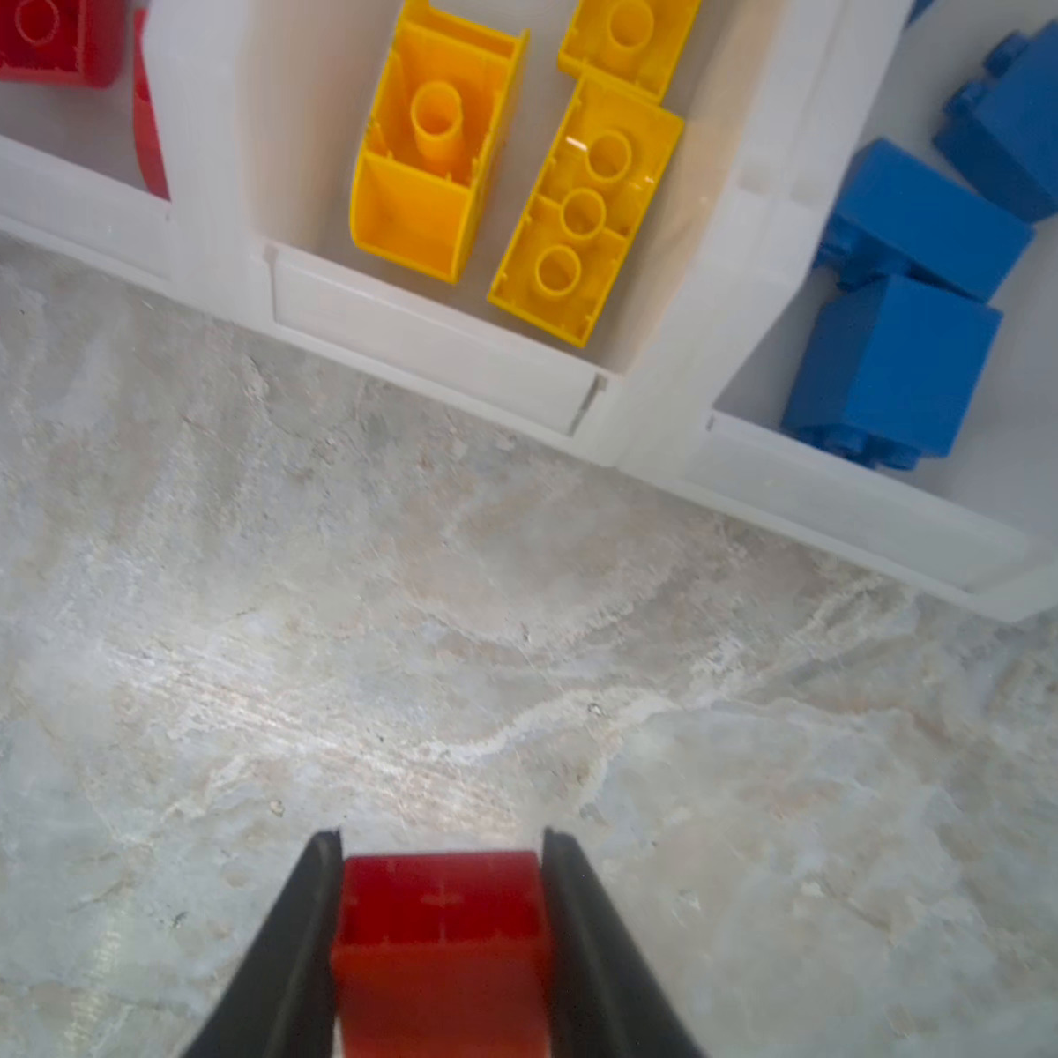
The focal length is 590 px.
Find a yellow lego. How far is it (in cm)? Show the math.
Location: (614, 145)
Opposite edges: (535, 186), (636, 231)
Size in the image = sqrt((636 - 535)^2 + (231 - 186)^2) = 111 px
True size: about 3.2 cm
Distance = focal length * true size / size in the image = 590 * 3.2 / 111 = 17.0 cm
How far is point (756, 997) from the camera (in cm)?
21.6
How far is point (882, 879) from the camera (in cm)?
20.9
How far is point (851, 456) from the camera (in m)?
0.177
